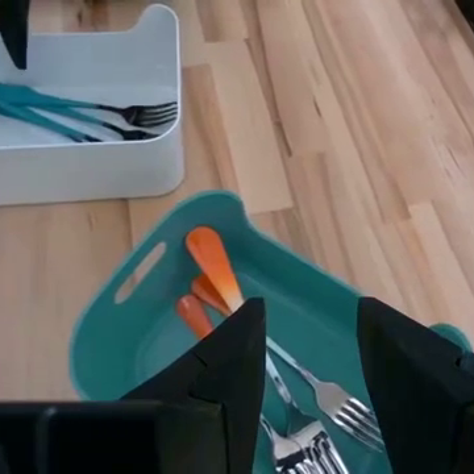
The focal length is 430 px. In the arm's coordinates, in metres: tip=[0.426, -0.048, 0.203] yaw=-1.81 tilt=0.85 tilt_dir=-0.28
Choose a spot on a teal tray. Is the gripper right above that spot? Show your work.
Teal tray: pixel (132, 336)
Where the gripper would land: (278, 406)
Error right in the image ≈ -0.094 m
Error up in the image ≈ 0.036 m
Image right, in the arm's axes = (cos(yaw), sin(yaw)) = (cos(-1.81), sin(-1.81)) = (-0.237, -0.972)
Image up, in the arm's axes = (-sin(yaw), cos(yaw)) = (0.972, -0.237)
Move = error right × image right + error up × image up = -0.094 × (-0.237, -0.972) + 0.036 × (0.972, -0.237) = (0.057, 0.083) m
Target = tip + move = (0.426, -0.048) + (0.057, 0.083) = (0.483, 0.035) m
Length of the move = √(0.057² + 0.083²) = 0.101 m
Lined up (within 0.02 m)? 0.101 ≥ 0.02, so no
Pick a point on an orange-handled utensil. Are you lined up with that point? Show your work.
Orange-handled utensil: pixel (206, 248)
Where the gripper would land: (278, 406)
Error right in the image ≈ -0.051 m
Error up in the image ≈ 0.092 m
Image right, in the arm's axes = (cos(yaw), sin(yaw)) = (cos(-1.81), sin(-1.81)) = (-0.237, -0.972)
Image up, in the arm's axes = (-sin(yaw), cos(yaw)) = (0.972, -0.237)
Move = error right × image right + error up × image up = -0.051 × (-0.237, -0.972) + 0.092 × (0.972, -0.237) = (0.102, 0.028) m
Target = tip + move = (0.426, -0.048) + (0.102, 0.028) = (0.528, -0.020) m
Length of the move = √(0.102² + 0.028²) = 0.106 m
Lined up (within 0.02 m)? 0.106 ≥ 0.02, so no
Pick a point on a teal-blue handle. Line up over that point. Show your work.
Teal-blue handle: pixel (19, 94)
Where the gripper would land: (278, 406)
Error right in the image ≈ -0.233 m
Error up in the image ≈ 0.255 m
Image right, in the arm's axes = (cos(yaw), sin(yaw)) = (cos(-1.81), sin(-1.81)) = (-0.237, -0.972)
Image up, in the arm's axes = (-sin(yaw), cos(yaw)) = (0.972, -0.237)
Move = error right × image right + error up × image up = -0.233 × (-0.237, -0.972) + 0.255 × (0.972, -0.237) = (0.303, 0.166) m
Target = tip + move = (0.426, -0.048) + (0.303, 0.166) = (0.729, 0.118) m
Length of the move = √(0.303² + 0.166²) = 0.345 m
Lined up before moving (within 0.02 m)? 0.345 ≥ 0.02, so no
